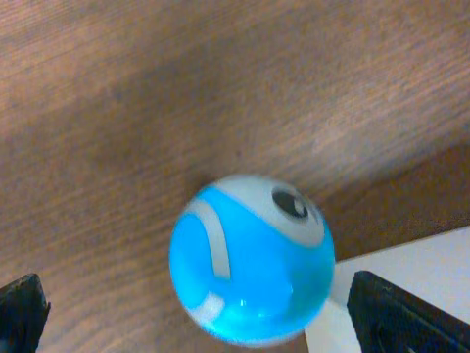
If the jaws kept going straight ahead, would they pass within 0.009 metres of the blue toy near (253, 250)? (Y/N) N.
